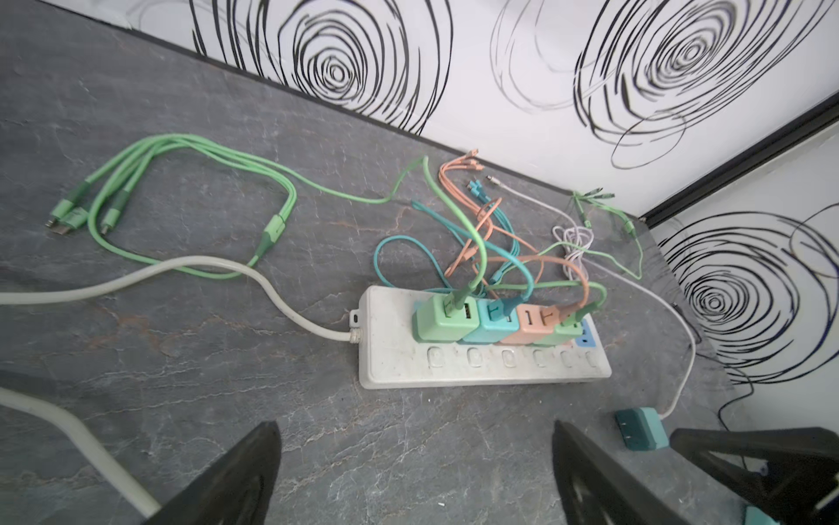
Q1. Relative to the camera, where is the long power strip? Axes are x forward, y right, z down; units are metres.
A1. (0.239, -0.013, 0.072)

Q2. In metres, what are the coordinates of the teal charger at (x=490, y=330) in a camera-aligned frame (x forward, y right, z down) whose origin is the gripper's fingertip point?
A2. (0.147, 0.062, -0.002)

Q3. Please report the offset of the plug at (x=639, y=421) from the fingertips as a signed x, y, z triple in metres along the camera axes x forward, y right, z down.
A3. (0.245, 0.260, 0.117)

